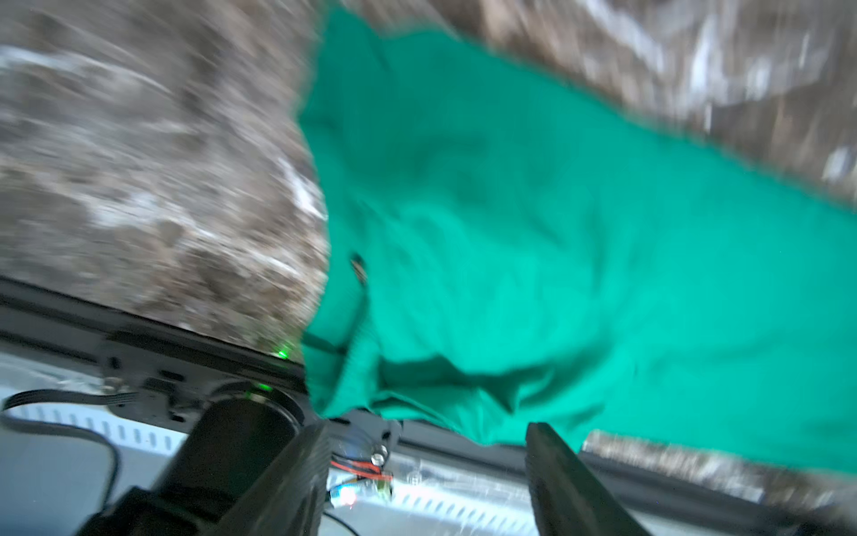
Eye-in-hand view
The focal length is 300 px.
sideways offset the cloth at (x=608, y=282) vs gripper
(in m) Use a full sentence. The horizontal offset in the image from the tool tip to the cloth at (x=608, y=282) is 0.098 metres to the right.
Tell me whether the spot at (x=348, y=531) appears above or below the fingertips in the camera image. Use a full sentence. In the camera image, the spot at (x=348, y=531) is below the fingertips.
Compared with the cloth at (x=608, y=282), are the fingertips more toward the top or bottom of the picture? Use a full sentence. The fingertips are closer to the bottom edge than the cloth at (x=608, y=282).
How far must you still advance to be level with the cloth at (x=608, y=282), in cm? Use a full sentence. The gripper's remaining advance to be level with the cloth at (x=608, y=282) is 7.7 centimetres.
